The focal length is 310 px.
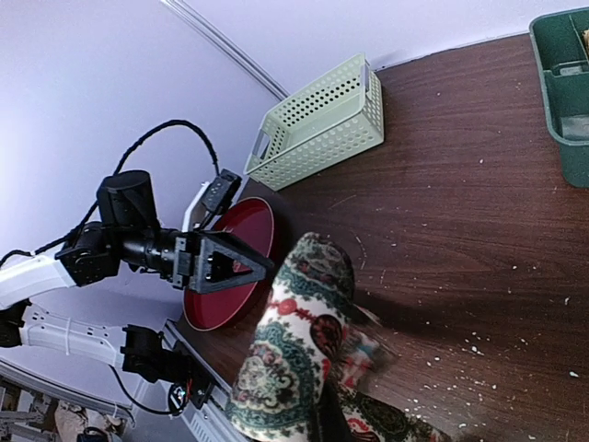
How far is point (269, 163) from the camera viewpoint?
0.584 m

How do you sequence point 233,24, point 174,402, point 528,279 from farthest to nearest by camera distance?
point 233,24 → point 174,402 → point 528,279

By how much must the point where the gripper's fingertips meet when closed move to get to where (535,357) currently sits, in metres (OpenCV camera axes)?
(0.210, 0.070, 0.113)

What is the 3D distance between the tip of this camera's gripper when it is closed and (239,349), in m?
0.443

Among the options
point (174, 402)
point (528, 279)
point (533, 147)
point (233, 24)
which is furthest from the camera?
point (233, 24)

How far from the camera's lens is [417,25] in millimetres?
517

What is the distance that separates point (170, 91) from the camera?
721 mm

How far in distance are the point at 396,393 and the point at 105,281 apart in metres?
0.669

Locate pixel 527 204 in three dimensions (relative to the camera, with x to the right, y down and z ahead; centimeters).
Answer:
(25.0, -1.5, 27.9)

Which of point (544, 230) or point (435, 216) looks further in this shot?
point (435, 216)

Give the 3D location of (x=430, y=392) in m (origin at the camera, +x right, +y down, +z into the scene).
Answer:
(0.130, 0.172, 0.259)

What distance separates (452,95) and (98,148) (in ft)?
2.430

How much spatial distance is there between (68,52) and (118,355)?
0.687 metres

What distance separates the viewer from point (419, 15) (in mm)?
493

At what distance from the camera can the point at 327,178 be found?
564 mm

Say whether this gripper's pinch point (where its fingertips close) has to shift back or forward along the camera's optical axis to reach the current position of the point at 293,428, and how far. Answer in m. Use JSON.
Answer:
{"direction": "back", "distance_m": 0.031}

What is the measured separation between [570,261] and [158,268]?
0.454m

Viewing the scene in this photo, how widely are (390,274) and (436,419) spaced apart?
18.2cm

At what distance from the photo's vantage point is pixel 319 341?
0.269ft

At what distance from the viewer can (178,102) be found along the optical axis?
2.416 feet

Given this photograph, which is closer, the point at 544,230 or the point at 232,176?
the point at 544,230

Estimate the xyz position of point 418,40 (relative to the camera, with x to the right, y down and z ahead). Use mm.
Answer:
(250, -374, 549)

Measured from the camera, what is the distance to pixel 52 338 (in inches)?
14.99

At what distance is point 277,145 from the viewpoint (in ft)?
2.373

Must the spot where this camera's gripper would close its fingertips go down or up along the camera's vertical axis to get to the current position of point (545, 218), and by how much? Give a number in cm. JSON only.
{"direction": "up", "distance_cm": 5.5}

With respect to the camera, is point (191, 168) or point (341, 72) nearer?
point (341, 72)

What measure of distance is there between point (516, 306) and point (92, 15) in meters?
1.001
